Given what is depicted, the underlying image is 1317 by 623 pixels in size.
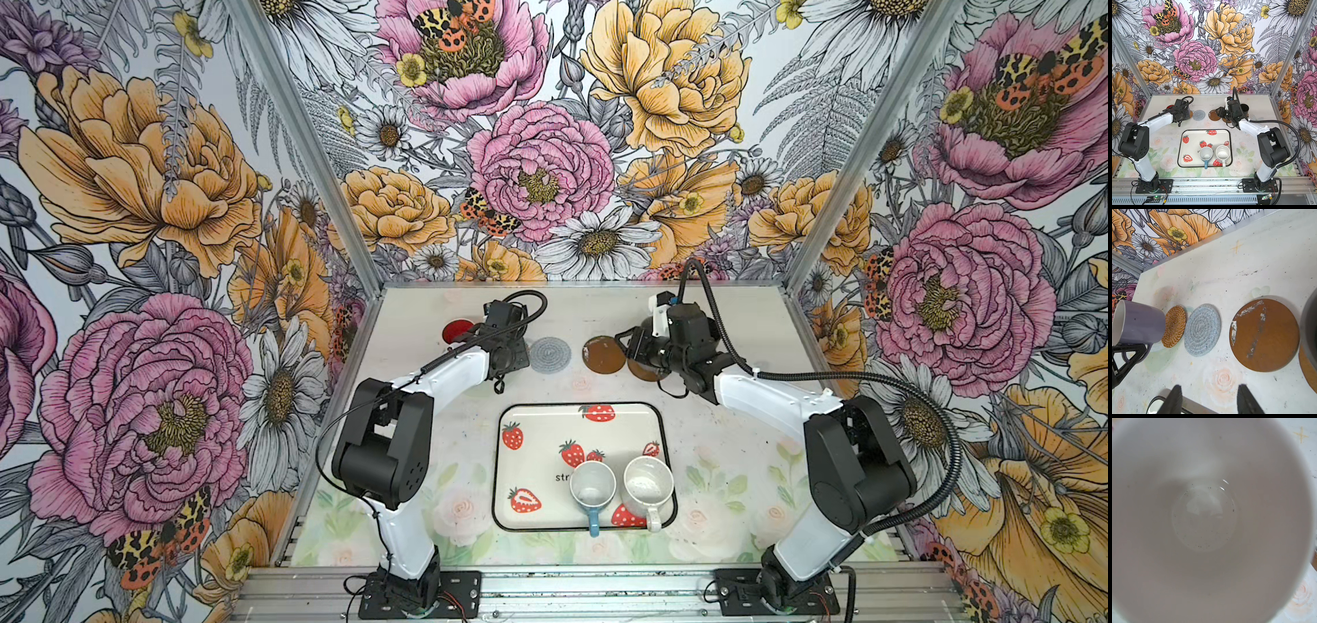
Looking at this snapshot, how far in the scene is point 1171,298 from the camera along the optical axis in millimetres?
438

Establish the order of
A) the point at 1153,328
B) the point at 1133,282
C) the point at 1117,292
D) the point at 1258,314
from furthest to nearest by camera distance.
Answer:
the point at 1133,282
the point at 1117,292
the point at 1153,328
the point at 1258,314

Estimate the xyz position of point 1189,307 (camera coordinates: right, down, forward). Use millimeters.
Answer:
(-66, -9, 372)

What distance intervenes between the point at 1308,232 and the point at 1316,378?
0.707 feet

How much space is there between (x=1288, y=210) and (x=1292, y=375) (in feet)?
0.920

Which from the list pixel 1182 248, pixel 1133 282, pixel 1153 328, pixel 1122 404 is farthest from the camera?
pixel 1133 282

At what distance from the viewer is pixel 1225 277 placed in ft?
1.084

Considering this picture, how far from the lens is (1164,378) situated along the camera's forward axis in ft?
1.135

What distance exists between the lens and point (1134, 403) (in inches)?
15.27

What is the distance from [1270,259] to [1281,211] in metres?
0.104

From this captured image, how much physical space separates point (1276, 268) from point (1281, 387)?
0.594 ft

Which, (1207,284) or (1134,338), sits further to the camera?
(1207,284)

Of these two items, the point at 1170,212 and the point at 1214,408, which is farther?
the point at 1170,212

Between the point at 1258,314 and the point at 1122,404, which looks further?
the point at 1122,404

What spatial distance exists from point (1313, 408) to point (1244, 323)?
0.135m

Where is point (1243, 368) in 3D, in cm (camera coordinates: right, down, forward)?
(4.8, 8.8, 24.0)

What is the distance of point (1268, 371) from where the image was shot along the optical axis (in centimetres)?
20.8

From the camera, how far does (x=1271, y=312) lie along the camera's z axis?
0.753 feet

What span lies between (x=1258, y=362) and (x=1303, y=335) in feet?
0.446

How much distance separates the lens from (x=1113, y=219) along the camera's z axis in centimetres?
45.0

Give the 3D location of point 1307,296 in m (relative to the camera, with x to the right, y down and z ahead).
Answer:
(0.137, -0.021, 0.218)

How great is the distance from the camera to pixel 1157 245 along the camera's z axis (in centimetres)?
53.3

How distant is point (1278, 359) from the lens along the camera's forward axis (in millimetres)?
205
